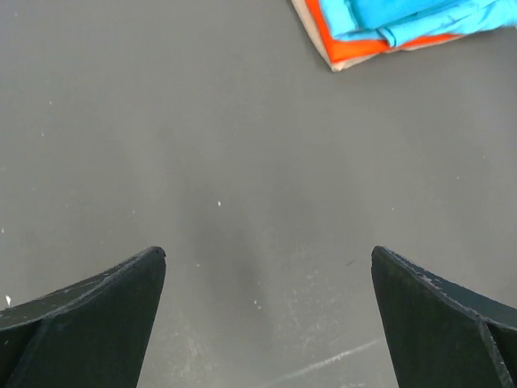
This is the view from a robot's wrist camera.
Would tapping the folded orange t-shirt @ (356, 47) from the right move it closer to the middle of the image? Yes
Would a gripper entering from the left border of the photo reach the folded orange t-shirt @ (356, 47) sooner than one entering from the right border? No
